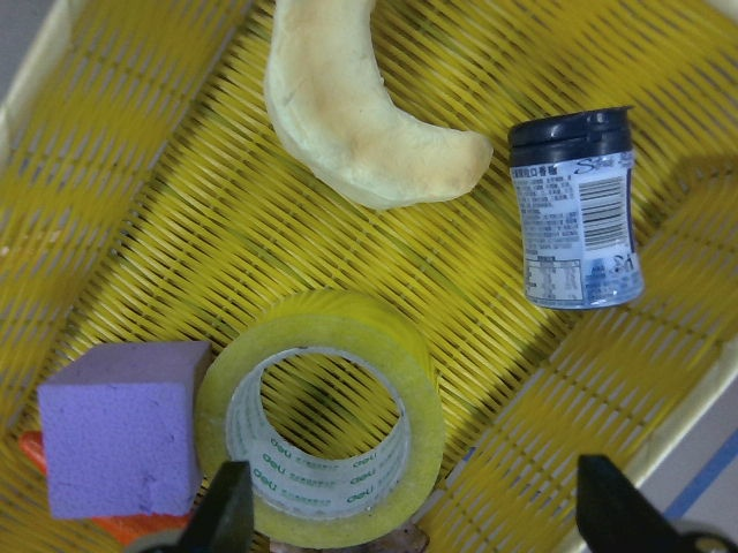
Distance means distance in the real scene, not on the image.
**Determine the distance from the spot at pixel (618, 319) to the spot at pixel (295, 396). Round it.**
0.17 metres.

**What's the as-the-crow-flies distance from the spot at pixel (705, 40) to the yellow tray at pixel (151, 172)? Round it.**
0.24 metres.

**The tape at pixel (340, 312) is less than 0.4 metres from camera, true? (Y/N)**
Y.

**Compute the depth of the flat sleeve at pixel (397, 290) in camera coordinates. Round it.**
The camera can't see the flat sleeve from here.

